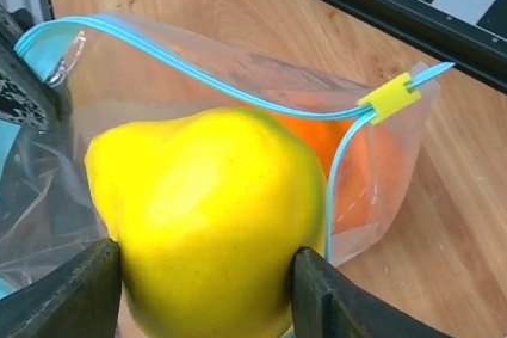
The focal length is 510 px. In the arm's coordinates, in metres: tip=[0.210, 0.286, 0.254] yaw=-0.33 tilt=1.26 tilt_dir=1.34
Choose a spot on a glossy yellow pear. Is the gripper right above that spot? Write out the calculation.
Glossy yellow pear: pixel (208, 225)
Spot straight below the gripper: (204, 253)
Offset right in the picture: about 0.009 m
Offset up in the picture: about 0.002 m
Picture right, in the arm's axes = (cos(yaw), sin(yaw)) = (cos(-0.33), sin(-0.33)) = (0.946, -0.324)
Picture up, in the arm's axes = (-sin(yaw), cos(yaw)) = (0.324, 0.946)
Move = offset right * picture right + offset up * picture up = 0.009 * (0.946, -0.324) + 0.002 * (0.324, 0.946) = (0.009, -0.001) m
Target = tip + move = (0.210, 0.286) + (0.009, -0.001) = (0.219, 0.285) m
Distance to move = sqrt(0.009^2 + (-0.001)^2) = 0.009 m
Lined up (within 0.02 m)? 0.009 < 0.02, so yes
